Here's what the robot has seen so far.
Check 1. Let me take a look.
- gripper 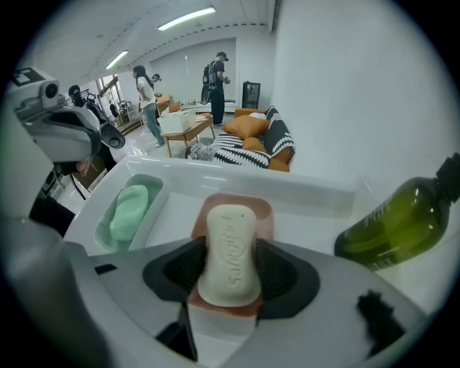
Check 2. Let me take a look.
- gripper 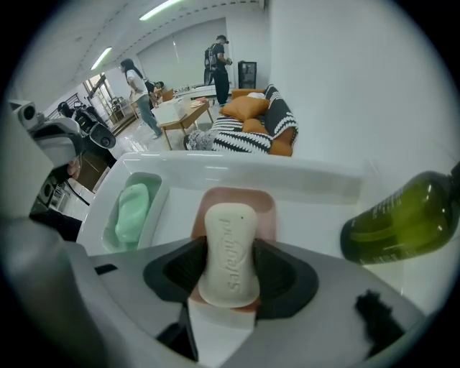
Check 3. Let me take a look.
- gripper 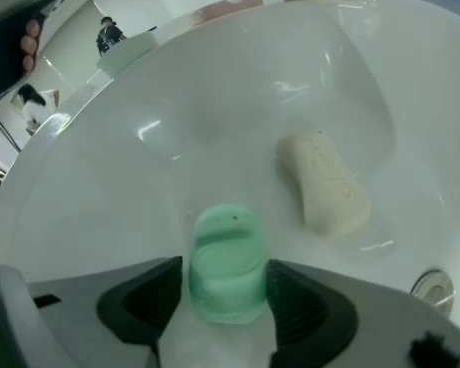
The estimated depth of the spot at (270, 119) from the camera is 159 millimetres.
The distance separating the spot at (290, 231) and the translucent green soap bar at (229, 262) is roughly 62 millimetres.
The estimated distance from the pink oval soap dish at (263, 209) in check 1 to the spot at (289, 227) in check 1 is 41 millimetres.
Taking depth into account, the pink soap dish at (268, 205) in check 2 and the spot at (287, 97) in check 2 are 919 millimetres apart.
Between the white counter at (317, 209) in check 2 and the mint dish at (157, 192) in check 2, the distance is 209 millimetres.
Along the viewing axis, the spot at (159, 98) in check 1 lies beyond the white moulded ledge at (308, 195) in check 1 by 2615 millimetres.
